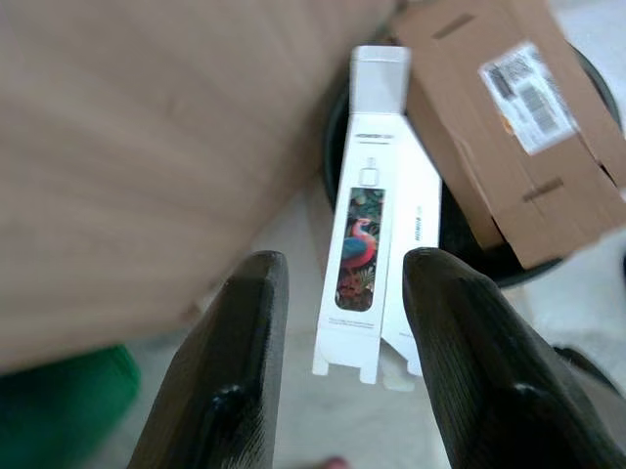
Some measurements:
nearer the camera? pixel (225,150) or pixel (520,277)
pixel (225,150)

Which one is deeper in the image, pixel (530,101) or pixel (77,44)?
pixel (530,101)

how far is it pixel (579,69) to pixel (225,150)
12.6 inches

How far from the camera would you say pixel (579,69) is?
13.7 inches

